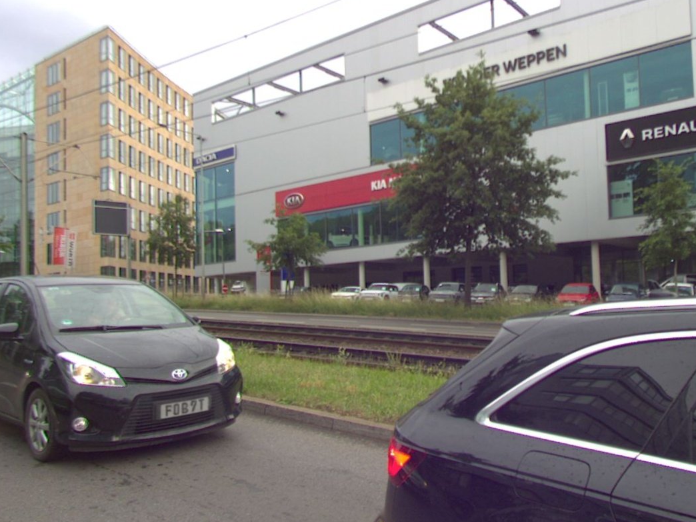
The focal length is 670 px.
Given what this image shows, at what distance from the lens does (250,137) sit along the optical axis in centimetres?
5781

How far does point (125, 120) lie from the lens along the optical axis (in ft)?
256

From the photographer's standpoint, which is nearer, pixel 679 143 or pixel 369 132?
pixel 679 143

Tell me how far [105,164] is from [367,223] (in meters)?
30.9

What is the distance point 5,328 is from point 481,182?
77.6ft

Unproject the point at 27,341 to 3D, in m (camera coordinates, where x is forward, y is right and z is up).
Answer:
(6.07, -2.75, -0.68)

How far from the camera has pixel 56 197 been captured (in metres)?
81.0

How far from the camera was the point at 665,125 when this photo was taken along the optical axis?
32951 millimetres

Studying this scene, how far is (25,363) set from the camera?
19.4 ft

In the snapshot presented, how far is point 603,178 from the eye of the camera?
35365 mm

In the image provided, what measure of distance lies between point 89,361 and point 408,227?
81.4ft

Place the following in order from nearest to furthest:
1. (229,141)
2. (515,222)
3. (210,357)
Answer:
(210,357) → (515,222) → (229,141)

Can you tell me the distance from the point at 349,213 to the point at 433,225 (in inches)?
774

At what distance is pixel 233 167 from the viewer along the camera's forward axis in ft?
194

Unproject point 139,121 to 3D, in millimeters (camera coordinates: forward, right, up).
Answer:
(81723, -24417, 16015)

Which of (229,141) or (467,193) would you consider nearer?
(467,193)

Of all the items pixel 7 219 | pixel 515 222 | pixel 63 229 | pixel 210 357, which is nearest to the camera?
pixel 210 357

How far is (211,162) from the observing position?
61153mm

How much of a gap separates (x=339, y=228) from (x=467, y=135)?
129 feet

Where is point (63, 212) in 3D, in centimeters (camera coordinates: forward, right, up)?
(7942, -3205, 536)

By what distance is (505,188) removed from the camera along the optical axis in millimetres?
28148

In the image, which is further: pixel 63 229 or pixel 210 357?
pixel 63 229

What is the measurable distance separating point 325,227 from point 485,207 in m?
24.9
